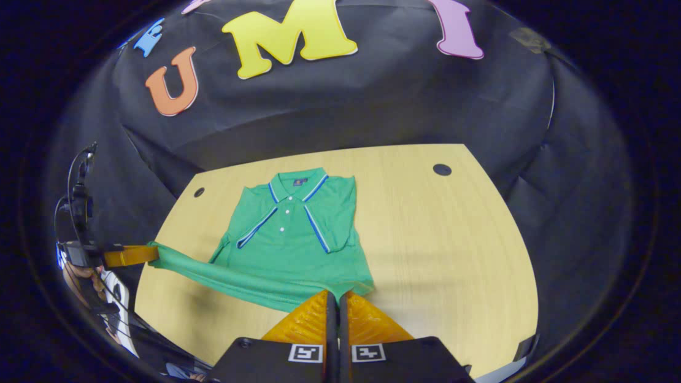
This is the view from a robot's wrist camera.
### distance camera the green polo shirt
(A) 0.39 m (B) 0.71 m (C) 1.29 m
A

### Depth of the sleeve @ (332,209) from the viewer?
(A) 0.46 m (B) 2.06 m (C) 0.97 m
A

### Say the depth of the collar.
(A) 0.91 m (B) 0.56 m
B

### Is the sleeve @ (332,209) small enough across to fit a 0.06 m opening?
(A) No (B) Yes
A

